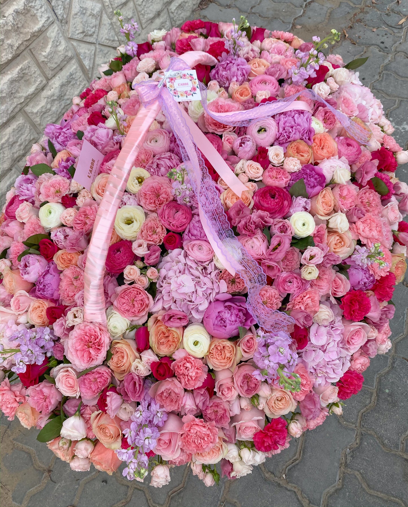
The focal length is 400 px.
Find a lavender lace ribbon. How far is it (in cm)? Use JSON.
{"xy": [214, 204], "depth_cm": 71.1}
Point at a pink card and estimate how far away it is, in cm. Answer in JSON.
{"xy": [87, 165], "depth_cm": 79.5}
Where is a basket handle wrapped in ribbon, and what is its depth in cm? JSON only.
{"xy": [197, 183], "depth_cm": 72.0}
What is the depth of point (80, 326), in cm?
68.6
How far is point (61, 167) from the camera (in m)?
0.859
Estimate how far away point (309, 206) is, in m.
0.746
